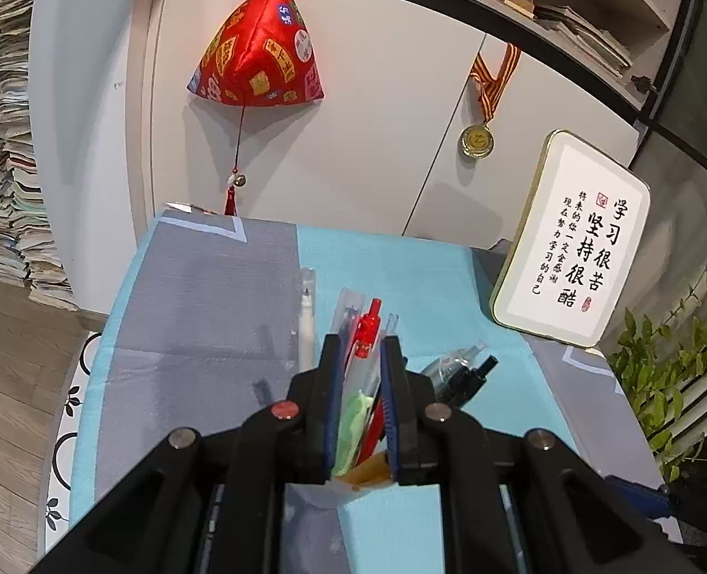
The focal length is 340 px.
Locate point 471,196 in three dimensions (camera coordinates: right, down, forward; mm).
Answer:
(245, -186, 655)

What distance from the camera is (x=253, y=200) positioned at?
1.981 ft

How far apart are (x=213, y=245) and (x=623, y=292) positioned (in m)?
0.964

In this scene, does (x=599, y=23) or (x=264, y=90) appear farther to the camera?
(x=599, y=23)

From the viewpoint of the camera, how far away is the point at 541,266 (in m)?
0.348

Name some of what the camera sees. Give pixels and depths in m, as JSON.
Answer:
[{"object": "red hanging ornament", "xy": [257, 51], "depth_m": 0.296}, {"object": "framed calligraphy plaque", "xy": [574, 243], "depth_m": 0.338}, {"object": "table", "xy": [210, 331], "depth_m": 0.268}, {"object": "white cabinet", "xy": [365, 95], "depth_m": 0.485}, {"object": "pen cup", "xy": [359, 477], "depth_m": 0.124}]

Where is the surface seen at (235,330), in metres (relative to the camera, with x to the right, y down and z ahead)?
(-0.102, 0.038, 0.278)

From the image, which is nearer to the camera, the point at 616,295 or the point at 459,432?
the point at 459,432

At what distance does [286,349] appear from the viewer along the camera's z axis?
0.920 ft

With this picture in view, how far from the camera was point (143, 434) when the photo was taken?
188 mm

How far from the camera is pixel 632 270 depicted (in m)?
0.673

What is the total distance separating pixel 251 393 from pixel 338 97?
45.9cm

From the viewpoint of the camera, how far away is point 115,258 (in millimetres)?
576

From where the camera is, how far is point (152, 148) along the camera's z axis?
49.2cm

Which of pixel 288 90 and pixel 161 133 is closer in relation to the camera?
pixel 288 90

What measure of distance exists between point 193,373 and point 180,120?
44.8 centimetres

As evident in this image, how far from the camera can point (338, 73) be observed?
1.487ft

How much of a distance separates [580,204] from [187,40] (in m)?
0.602
